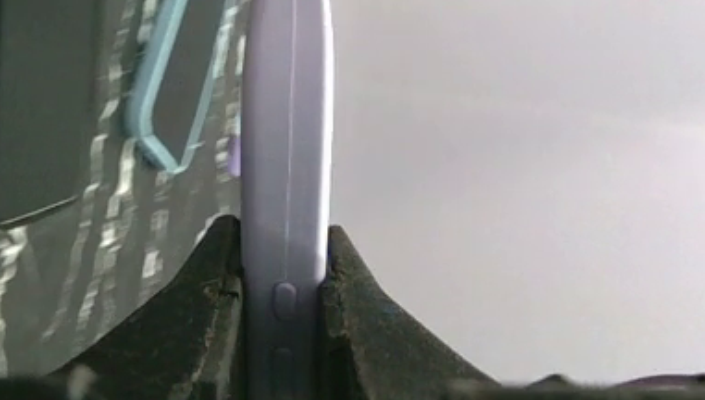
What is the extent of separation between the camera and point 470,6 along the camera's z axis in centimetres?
88.1

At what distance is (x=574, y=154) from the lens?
2.738ft

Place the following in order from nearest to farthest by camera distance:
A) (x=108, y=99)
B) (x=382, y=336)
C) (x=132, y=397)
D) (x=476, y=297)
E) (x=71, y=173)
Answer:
(x=132, y=397) → (x=382, y=336) → (x=71, y=173) → (x=108, y=99) → (x=476, y=297)

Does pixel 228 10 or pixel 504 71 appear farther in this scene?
pixel 504 71

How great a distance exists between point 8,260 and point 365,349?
26.5 cm

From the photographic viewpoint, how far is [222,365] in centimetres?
8.7

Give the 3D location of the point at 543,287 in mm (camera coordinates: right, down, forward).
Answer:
(187, 86, 813)

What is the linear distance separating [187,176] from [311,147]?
1.344 feet

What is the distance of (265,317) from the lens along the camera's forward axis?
0.116m

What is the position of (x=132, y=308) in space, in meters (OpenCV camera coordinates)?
(-0.124, 0.061, 0.448)

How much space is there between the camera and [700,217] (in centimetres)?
80.6

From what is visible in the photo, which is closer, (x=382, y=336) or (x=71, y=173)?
(x=382, y=336)

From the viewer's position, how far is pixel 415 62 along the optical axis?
87.5 cm

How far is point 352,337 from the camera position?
9.1 centimetres

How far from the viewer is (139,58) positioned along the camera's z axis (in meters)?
0.408

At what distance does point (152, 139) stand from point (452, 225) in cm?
46.8

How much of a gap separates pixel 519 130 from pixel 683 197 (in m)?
0.171

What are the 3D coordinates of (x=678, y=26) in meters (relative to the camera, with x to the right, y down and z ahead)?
(0.338, -0.181, 0.847)

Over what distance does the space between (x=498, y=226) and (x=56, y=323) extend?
21.52 inches

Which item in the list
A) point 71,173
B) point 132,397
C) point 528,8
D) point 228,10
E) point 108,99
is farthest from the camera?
point 528,8

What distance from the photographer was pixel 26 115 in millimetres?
291

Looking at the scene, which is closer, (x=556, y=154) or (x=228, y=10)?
(x=228, y=10)

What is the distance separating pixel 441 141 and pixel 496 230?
109 millimetres
